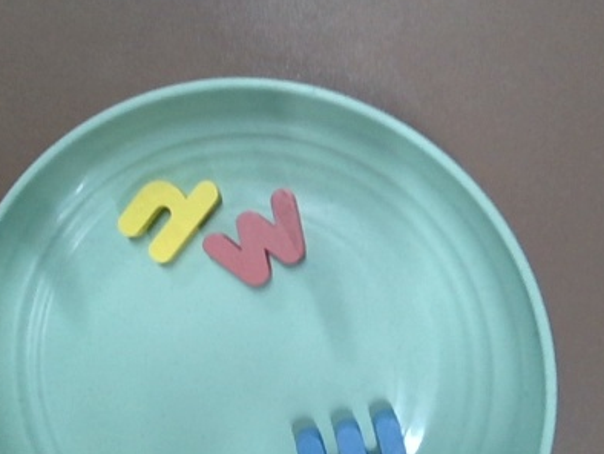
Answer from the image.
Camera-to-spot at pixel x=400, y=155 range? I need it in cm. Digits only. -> 19.1
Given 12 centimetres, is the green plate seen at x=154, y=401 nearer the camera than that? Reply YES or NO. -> NO.
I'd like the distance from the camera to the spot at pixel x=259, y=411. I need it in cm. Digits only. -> 21.1
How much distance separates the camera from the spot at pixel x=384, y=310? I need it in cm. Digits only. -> 20.7
